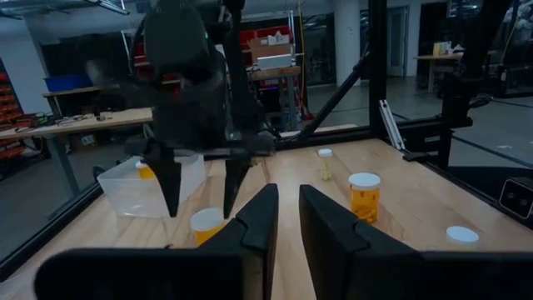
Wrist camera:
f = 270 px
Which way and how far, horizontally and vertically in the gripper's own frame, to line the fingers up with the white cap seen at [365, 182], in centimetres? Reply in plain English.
In gripper coordinates, pointing the fingers straight at the white cap seen at [365, 182] calls for a shift of 13.1 centimetres to the right and 12.0 centimetres down.
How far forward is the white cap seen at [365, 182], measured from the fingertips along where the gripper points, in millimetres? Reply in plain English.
Projected onto the approach axis, the distance from the fingertips to the white cap seen at [365, 182] comes to 260 millimetres.
